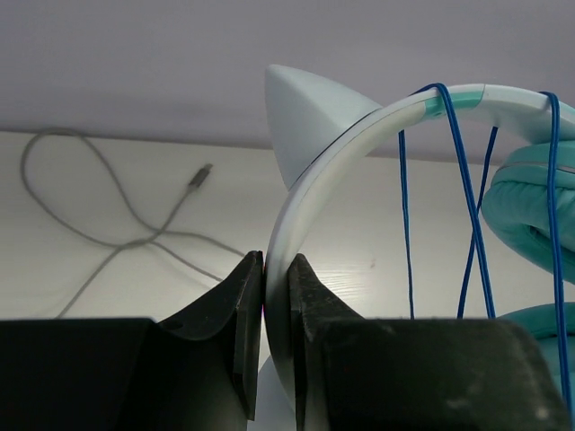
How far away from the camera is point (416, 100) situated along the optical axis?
0.410ft

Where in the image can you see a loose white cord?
[134, 243]

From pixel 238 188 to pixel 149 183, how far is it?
0.122 meters

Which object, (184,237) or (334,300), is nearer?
(334,300)

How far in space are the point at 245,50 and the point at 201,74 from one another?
6.1cm

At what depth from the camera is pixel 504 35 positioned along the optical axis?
0.390m

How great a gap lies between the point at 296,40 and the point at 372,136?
11.59 inches

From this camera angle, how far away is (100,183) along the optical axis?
0.458 m

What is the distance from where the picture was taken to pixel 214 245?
47.4 cm

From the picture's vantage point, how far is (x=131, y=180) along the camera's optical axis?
0.472m

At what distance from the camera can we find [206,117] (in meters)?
0.471

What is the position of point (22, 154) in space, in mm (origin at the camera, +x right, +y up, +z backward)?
(-341, 84, -442)

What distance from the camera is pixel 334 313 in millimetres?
82

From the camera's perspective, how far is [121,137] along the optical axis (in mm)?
492

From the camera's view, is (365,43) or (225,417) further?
(365,43)

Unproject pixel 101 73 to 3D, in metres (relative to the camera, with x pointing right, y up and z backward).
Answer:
(-0.206, 0.162, -0.382)

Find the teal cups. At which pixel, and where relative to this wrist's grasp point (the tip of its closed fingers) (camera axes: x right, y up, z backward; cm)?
(530, 197), offset (9.9, 2.5, 1.5)

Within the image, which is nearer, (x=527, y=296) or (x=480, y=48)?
(x=480, y=48)

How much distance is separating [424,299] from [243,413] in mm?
508

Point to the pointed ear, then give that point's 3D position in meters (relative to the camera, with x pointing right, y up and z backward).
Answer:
[305, 117], at (0.006, 0.038, -0.127)
